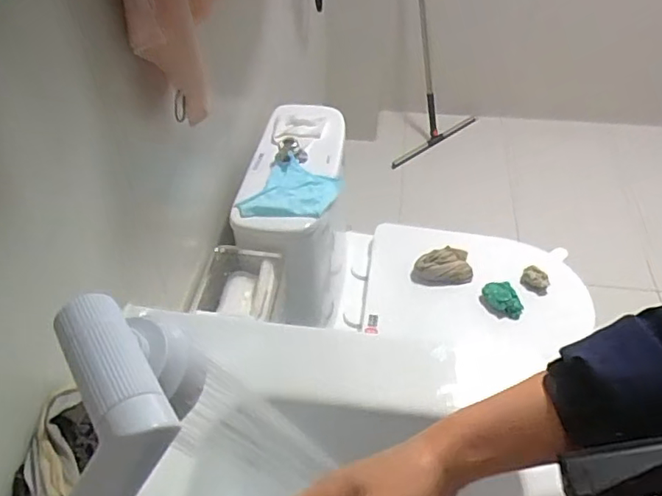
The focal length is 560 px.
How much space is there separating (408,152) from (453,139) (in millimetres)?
244

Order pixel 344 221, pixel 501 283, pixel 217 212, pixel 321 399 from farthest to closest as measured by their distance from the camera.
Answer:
pixel 344 221 → pixel 501 283 → pixel 217 212 → pixel 321 399

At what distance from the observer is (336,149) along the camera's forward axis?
107.0 centimetres

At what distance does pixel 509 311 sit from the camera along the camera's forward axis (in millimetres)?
1188

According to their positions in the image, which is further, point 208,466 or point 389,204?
point 389,204

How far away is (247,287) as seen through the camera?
91.0cm

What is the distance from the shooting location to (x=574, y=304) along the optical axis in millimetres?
1212

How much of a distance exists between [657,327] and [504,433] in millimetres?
124

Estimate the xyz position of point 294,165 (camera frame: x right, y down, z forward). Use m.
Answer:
(-0.064, -0.146, 1.001)

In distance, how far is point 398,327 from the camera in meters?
1.191

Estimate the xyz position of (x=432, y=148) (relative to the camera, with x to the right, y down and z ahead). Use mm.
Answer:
(451, -443, 2496)

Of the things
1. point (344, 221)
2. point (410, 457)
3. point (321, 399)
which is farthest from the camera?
point (344, 221)

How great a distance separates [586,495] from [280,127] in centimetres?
88.1

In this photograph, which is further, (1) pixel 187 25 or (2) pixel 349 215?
(2) pixel 349 215

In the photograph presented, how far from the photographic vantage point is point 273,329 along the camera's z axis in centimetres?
60.4

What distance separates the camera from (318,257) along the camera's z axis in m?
1.345

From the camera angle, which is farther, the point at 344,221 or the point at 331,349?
the point at 344,221

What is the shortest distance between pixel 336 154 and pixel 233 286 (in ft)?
1.094

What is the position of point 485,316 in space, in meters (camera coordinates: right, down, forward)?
(0.332, 0.146, 1.209)

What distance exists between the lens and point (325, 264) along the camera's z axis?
1.359m

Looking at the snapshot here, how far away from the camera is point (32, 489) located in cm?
43.8

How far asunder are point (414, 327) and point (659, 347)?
2.765 feet

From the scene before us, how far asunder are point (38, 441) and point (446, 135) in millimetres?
2317
